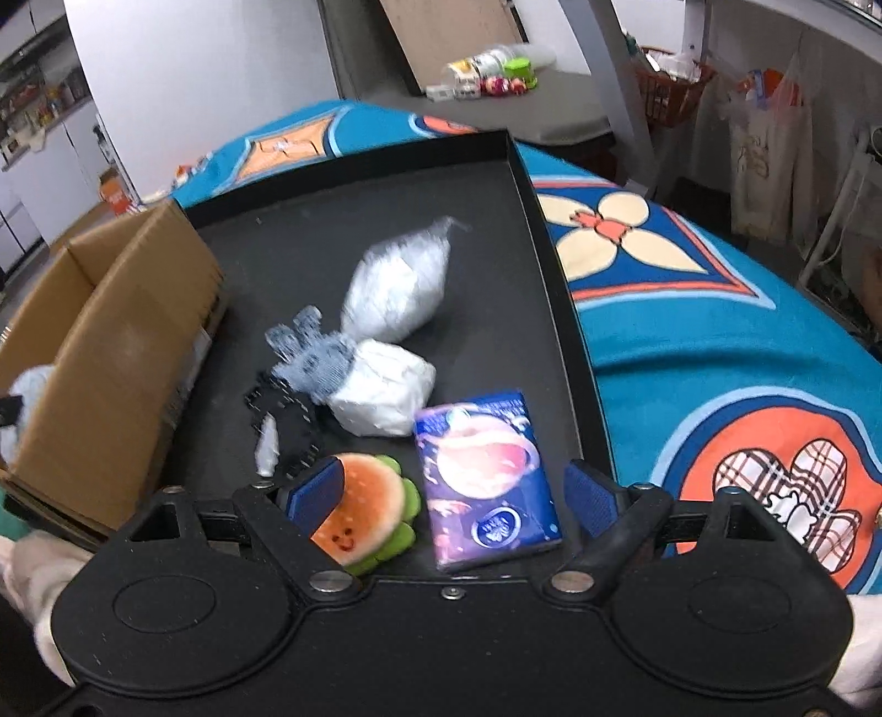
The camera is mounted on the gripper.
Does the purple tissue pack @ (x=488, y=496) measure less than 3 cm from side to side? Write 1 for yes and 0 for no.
0

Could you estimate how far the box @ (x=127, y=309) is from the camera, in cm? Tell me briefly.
The depth is 16.2 cm.

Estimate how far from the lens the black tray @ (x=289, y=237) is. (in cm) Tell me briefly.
Around 31.2 cm.

